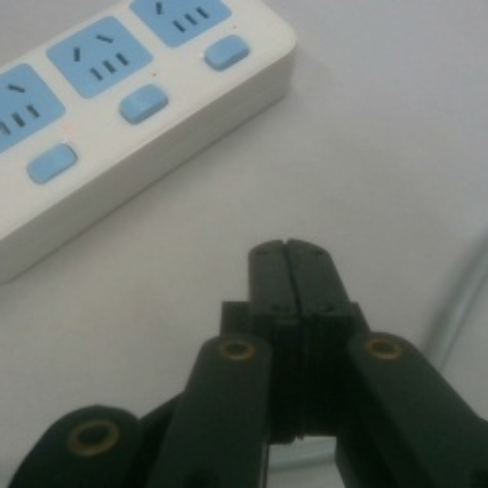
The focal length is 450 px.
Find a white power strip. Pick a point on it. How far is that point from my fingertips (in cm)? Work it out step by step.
Where the fingertips would meet: pixel (280, 271), depth ≈ 11.2 cm
White power strip: pixel (29, 152), depth ≈ 16.7 cm
Ahead = object depth - fingertip depth = 16.7 - 11.2 = 5.5 cm
Right of the fingertips ≈ -9.0 cm
Down from the fingertips ≈ -4.1 cm
Distance = √(ahead² + right² + down²) = √(5.5² + (-9.0)² + (-4.1)²) = 11.3 cm
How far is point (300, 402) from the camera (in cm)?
8.1
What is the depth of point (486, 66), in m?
0.22
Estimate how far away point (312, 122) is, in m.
0.21
